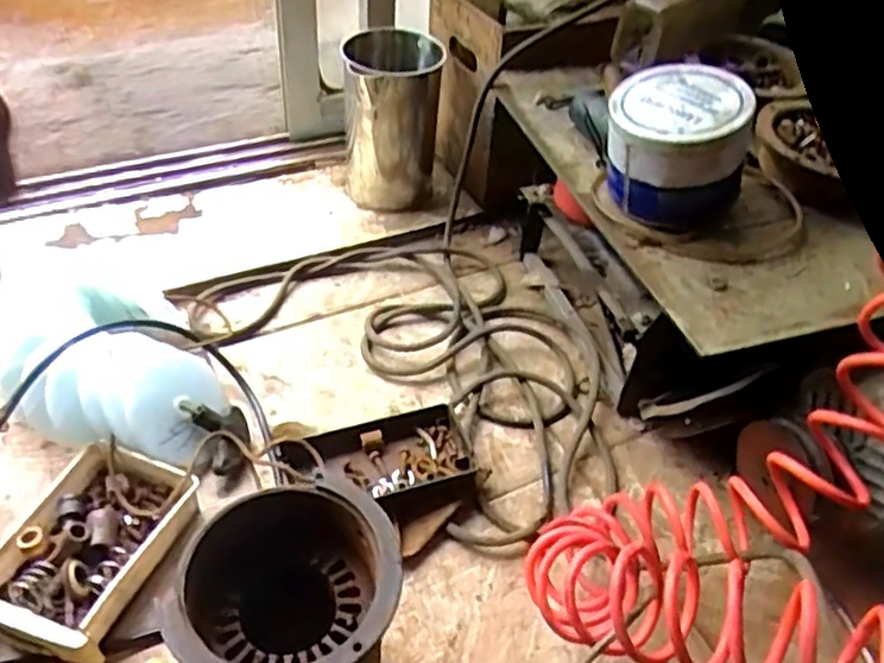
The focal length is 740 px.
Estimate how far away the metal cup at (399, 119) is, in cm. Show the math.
Edges: (393, 26), (393, 211)
Real size ≈ 24.8 cm
Size in pixels = 211 − 26 = 185 px
Distance from the camera = focal length × real size / size in pixels = 740 × 24.8 / 185 = 99.2 cm
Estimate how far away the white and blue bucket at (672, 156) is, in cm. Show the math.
Edges: (680, 63), (680, 230)
Real size ≈ 15.5 cm
Size in pixels = 230 − 63 = 167 px
Distance from the camera = focal length × real size / size in pixels = 740 × 15.5 / 167 = 68.7 cm
